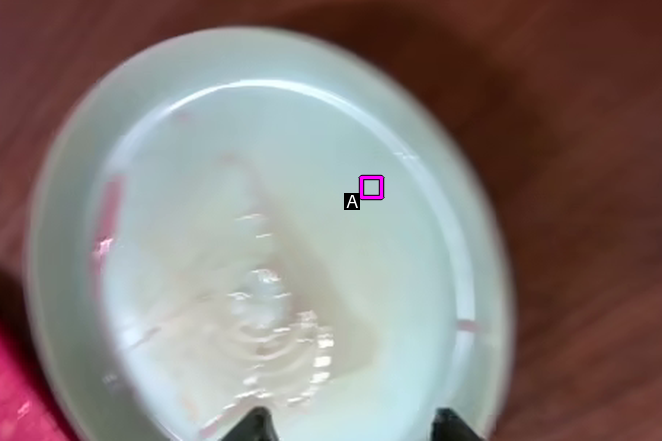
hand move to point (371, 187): 6 mm to the right, 24 mm up, 90 mm forward
